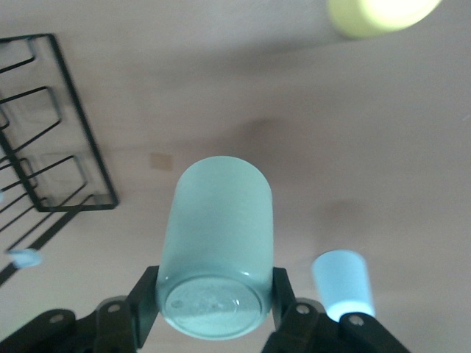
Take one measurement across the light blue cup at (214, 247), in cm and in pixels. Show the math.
Physical size ≈ 5.5 cm
Endpoints: (164, 245), (272, 250)
Apparent size = √((272 − 164)² + (250 − 245)²) = 108 px
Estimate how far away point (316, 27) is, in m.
0.28
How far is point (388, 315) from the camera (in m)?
0.46
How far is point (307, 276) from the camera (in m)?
0.44
